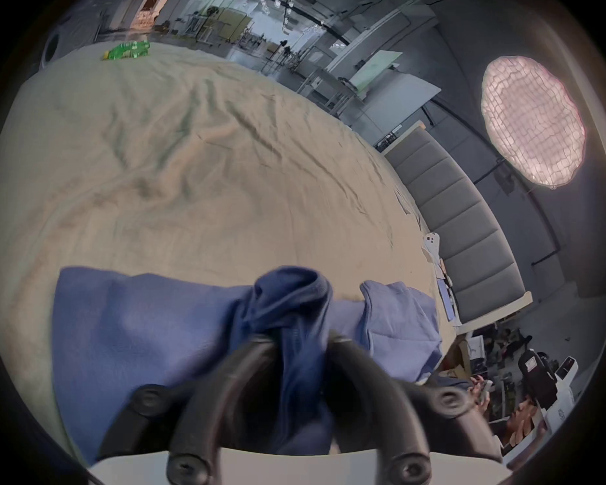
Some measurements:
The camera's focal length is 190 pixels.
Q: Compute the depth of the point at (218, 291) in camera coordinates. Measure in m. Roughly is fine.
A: It's roughly 0.12 m from the lens.
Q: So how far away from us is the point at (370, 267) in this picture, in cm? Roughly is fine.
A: That's 28 cm.
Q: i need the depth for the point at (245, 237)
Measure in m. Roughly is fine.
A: 0.17 m.
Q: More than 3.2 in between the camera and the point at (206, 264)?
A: Yep
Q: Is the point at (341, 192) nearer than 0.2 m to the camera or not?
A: Nope
